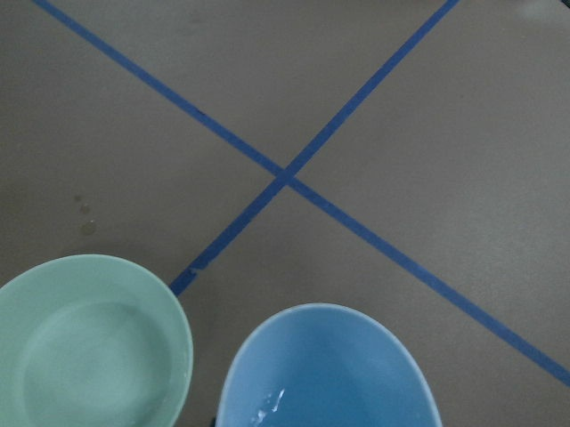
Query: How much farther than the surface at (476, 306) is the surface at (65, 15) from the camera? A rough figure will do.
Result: 127 millimetres
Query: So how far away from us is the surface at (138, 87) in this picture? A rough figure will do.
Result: 385 millimetres
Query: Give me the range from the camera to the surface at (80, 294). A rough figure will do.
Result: 265 millimetres
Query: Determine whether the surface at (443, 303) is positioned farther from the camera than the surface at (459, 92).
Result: no
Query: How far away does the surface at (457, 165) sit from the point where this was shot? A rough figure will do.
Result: 364 millimetres
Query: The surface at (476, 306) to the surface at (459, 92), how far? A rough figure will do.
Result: 219 millimetres
